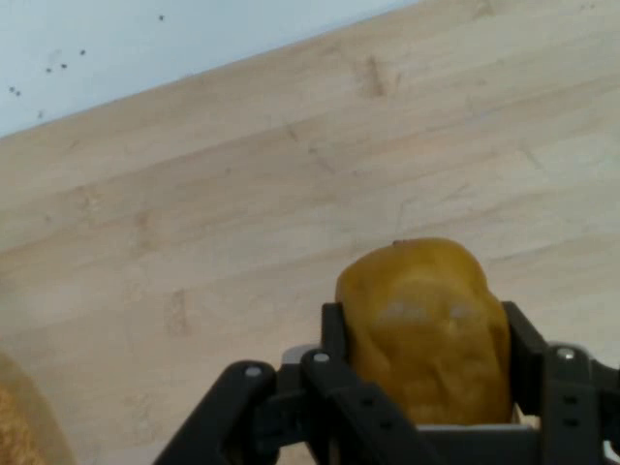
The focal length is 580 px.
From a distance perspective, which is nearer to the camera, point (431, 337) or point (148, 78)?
point (431, 337)

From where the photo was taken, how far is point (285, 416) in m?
0.130

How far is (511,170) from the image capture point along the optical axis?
11.49 inches

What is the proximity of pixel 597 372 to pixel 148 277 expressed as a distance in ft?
0.797

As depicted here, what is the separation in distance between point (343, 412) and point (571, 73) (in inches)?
9.97

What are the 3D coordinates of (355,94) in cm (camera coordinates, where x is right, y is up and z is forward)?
(2.4, 7.5, 32.0)

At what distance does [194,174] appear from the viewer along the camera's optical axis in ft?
1.080

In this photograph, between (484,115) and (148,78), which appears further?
(148,78)

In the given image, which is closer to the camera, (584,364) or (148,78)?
(584,364)

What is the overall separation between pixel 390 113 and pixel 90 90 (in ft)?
0.626

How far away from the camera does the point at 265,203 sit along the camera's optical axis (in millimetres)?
316

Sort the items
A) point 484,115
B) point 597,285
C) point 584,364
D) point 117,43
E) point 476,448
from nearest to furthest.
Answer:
point 476,448, point 584,364, point 597,285, point 484,115, point 117,43

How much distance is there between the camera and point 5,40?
394 mm

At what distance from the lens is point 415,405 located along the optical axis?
14.6 cm

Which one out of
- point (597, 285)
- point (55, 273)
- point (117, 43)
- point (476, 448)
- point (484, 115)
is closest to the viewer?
point (476, 448)

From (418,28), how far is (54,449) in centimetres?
29.9

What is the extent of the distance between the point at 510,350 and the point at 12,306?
284 mm

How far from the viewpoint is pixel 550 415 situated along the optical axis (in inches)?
4.19

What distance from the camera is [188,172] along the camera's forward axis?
33.0 cm

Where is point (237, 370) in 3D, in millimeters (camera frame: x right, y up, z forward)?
(-17, -32, 133)

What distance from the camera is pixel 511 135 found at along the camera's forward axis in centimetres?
29.6

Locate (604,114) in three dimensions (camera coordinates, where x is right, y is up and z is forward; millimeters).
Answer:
(143, 57, 288)

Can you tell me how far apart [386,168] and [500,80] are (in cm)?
7.3
